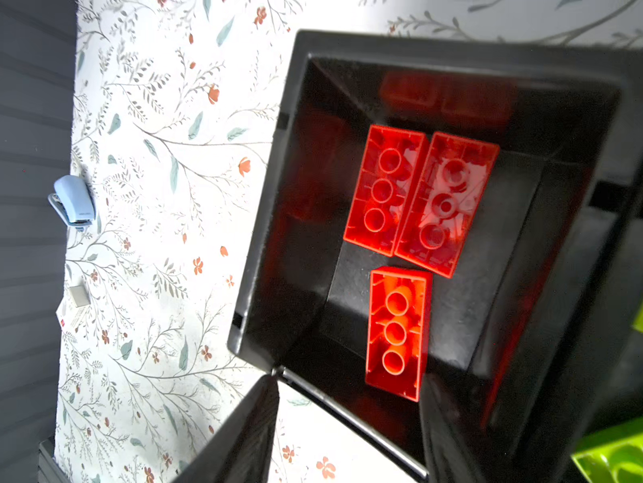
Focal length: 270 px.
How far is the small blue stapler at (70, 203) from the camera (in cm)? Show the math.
True size ≈ 4.4 cm
Endpoints: (58, 213), (88, 191)
Size in the image = √((88 - 58)² + (213 - 191)²) = 37 px
Distance from the camera = focal length × true size / size in the image = 270 × 4.4 / 37 = 32.1 cm
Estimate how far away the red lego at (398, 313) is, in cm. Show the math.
True size ≈ 6.5 cm
Endpoints: (394, 393), (401, 269)
Size in the image = √((401 - 394)² + (393 - 269)²) = 124 px
Distance from the camera = focal length × true size / size in the image = 270 × 6.5 / 124 = 14.2 cm
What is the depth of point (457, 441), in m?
0.066
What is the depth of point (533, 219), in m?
0.135
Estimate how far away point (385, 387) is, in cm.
15.2
